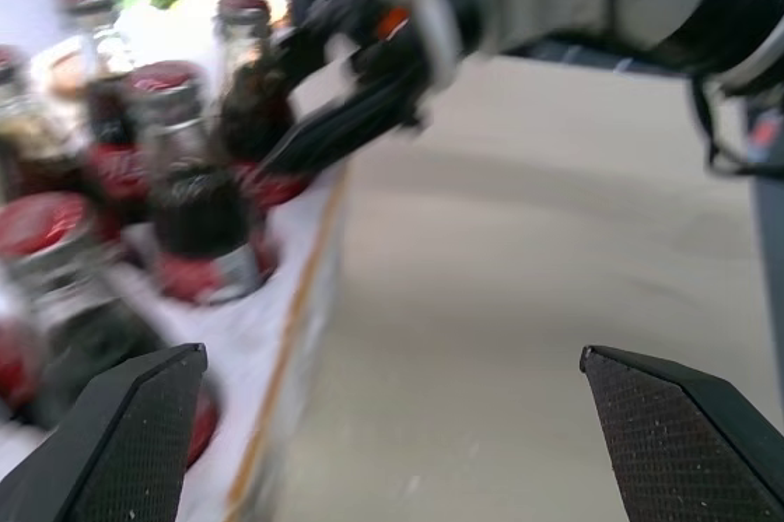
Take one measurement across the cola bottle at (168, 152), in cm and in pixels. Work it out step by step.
True size ≈ 9.7 cm
Opposite edges: (135, 71), (230, 300)
Apparent size = √((230 - 135)² + (300 - 71)²) = 248 px
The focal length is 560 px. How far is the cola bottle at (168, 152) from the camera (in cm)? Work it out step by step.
Distance from the camera = focal length · true size / apparent size = 560 · 9.7 / 248 = 21.9 cm
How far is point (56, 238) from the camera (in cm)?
14.8
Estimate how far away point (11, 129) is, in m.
0.229
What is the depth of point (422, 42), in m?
0.235
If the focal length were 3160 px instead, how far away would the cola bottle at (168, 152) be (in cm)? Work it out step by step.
Distance from the camera = focal length · true size / apparent size = 3160 · 9.7 / 248 = 123.6 cm
